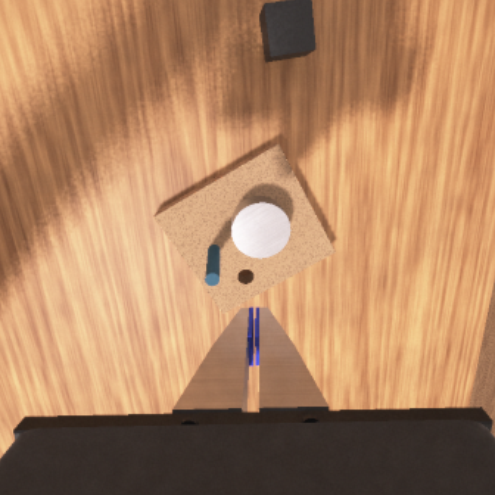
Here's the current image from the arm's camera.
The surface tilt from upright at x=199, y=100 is 90°.
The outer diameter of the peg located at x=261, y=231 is 5 cm.
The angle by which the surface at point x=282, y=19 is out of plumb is 90°.
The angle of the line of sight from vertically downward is 23°.
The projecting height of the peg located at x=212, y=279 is 5 cm.
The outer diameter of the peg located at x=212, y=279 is 1 cm.
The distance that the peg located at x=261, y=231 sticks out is 2 cm.
